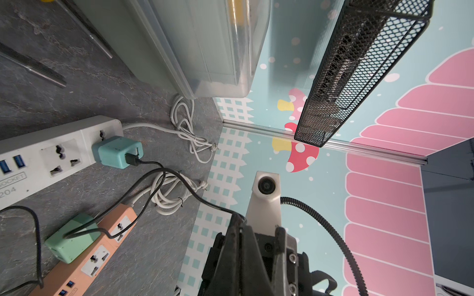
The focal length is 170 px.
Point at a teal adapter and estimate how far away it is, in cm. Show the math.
Location: (109, 150)
Endpoints: (114, 167), (120, 136)
Size in the image = √((120 − 114)² + (167 − 136)²) = 32 px
Physical size ≈ 4.4 cm
Distance = focal length × physical size ÷ size in the image = 170 × 4.4 ÷ 32 = 23.4 cm
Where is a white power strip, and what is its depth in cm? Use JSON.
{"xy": [69, 139], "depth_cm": 19.6}
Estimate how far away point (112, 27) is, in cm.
20.3
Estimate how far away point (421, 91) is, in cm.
47.1
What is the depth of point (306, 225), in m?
0.71
